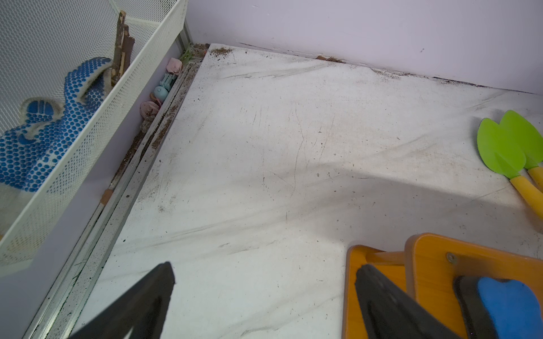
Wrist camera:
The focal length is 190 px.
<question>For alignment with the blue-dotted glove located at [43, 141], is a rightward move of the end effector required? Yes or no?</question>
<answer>no</answer>
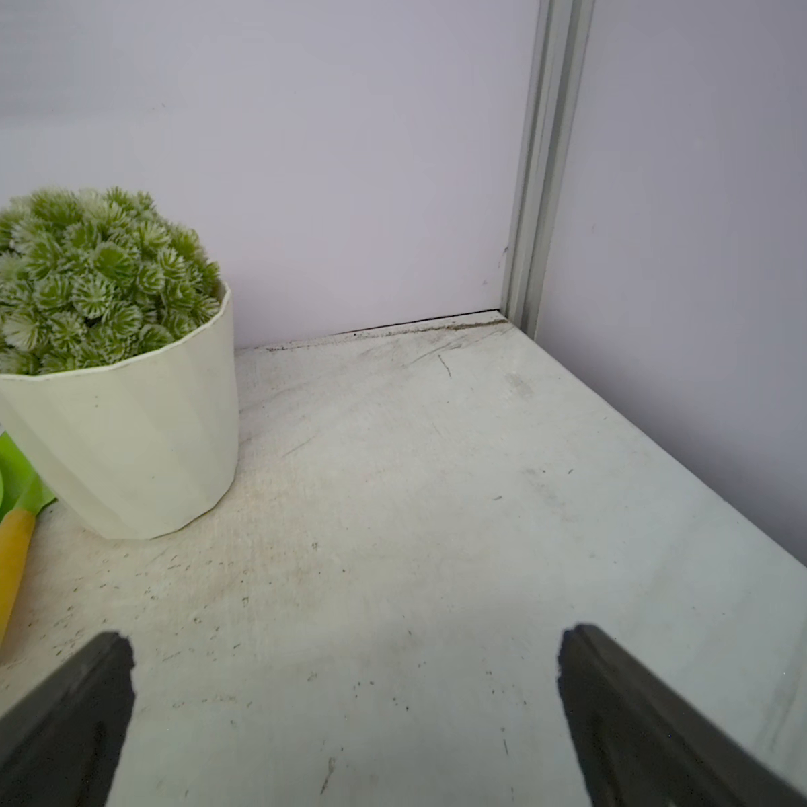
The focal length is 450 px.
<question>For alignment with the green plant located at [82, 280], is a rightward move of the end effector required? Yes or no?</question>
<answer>no</answer>
